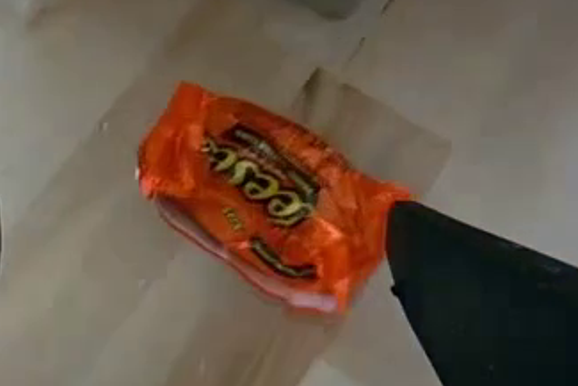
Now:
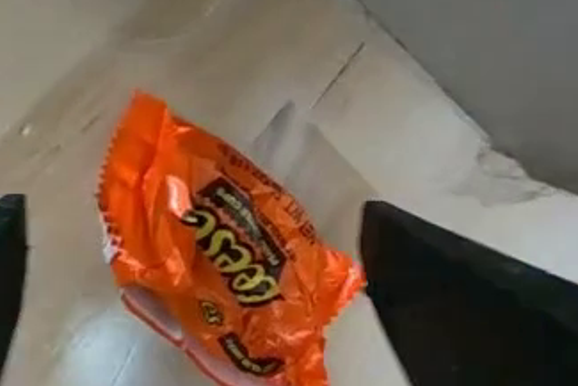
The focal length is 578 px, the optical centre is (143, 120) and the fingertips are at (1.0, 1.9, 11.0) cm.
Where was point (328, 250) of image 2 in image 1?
[365, 177]
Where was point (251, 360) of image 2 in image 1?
[286, 265]
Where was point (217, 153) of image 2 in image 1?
[239, 109]
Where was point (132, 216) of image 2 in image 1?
[160, 154]
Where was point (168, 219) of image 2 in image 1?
[188, 153]
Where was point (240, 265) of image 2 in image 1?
[270, 192]
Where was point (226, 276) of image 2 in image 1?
[259, 202]
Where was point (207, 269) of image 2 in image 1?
[230, 189]
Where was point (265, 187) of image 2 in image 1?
[286, 128]
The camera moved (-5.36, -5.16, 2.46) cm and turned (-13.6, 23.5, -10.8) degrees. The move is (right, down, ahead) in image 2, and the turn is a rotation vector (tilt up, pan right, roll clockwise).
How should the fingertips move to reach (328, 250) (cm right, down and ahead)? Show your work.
In image 1: (365, 177)
Lens distortion: small
Corrected for the turn = (365, 177) rotated by (13.6, -23.5, 10.8) degrees = (117, 55)
Shift in x = 117 - 328 = -211 px
Pixels from centre = 117 - 143 = -26 px
Depth = (focal length × move right - pixels from centre × move ahead) / shift = (578 × (-5.36) - (-26) × 2.46) / (-211) = (-3098.08 - (-63.96)) / (-211) = -3034.12 / (-211) = 14.4 cm
Right of the camera = (x - centre x) × depth / focal length = (328 - 143) × 14.4 / 578 = 4.6 cm
Down from the camera = (y - centre y) × depth / focal length = (250 - 120) × 14.4 / 578 = 3.2 cm
From the fingertips = (right, down, depth) - fingertips = (4.6, 3.2, 14.4) - (1.0, 1.9, 11.0) = (3.6, 1.3, 3.4) cm
Between the fingers? no
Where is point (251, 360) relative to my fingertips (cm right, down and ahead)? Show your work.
In image 1: (286, 265)
Lens distortion: small
Corrected for the turn = (286, 265) rotated by (13.6, -23.5, 10.8) degrees = (29, 124)
Shift in y = 124 - 360 = -236 px
Pixels from centre = 124 - 120 = 4 px
Depth = (focal length × move down - pixels from centre × move ahead) / shift = (578 × (-5.16) - 4 × 2.46) / (-236) = (-2982.48 - 9.84) / (-236) = -2992.32 / (-236) = 12.7 cm
Right of the camera = (x - centre x) × depth / focal length = (251 - 143) × 12.7 / 578 = 2.4 cm
Down from the camera = (y - centre y) × depth / focal length = (360 - 120) × 12.7 / 578 = 5.3 cm
From the fingertips = (right, down, depth) - fingertips = (2.4, 5.3, 12.7) - (1.0, 1.9, 11.0) = (1.4, 3.4, 1.7) cm
Between the fingers? no
